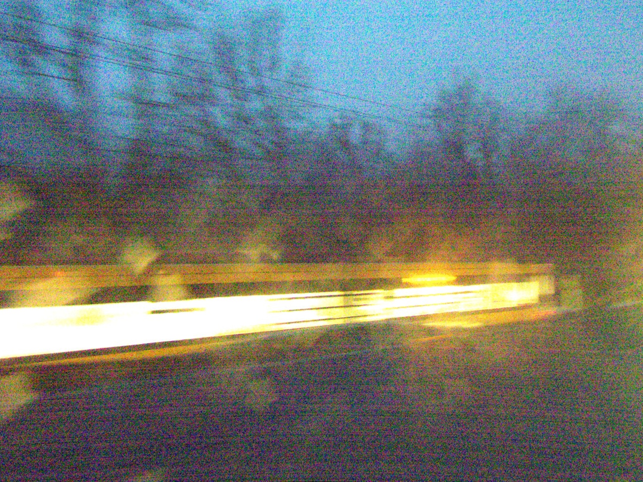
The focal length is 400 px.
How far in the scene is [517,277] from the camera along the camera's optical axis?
59.9 feet

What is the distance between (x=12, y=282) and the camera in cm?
882

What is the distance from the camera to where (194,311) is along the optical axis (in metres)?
10.7

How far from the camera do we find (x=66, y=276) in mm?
9325

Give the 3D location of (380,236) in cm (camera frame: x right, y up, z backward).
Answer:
(471, 31, -3155)

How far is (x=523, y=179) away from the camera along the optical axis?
3874 cm

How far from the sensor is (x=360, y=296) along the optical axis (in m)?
13.7

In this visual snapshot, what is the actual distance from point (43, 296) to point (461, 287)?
39.2ft

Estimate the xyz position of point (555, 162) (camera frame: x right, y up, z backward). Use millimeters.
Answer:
(23976, 7763, -40387)

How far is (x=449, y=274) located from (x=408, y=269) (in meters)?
2.23

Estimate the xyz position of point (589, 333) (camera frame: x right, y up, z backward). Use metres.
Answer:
(4.49, -1.50, -6.59)

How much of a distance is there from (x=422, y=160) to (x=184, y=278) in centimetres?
2620

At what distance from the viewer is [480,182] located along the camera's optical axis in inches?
1522

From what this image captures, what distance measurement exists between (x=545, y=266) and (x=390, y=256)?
9.54 metres

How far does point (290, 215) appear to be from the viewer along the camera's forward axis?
3250 centimetres

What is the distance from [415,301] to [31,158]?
19.7 meters

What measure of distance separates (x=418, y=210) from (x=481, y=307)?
1675cm

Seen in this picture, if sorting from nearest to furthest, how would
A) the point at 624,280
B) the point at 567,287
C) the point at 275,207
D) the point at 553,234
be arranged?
the point at 567,287
the point at 624,280
the point at 275,207
the point at 553,234

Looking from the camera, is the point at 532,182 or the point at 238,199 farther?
the point at 532,182

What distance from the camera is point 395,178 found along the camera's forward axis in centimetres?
3384

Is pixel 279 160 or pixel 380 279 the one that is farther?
pixel 279 160

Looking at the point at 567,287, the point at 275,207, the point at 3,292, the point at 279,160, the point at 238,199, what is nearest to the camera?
the point at 3,292

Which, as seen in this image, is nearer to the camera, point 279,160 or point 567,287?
point 567,287
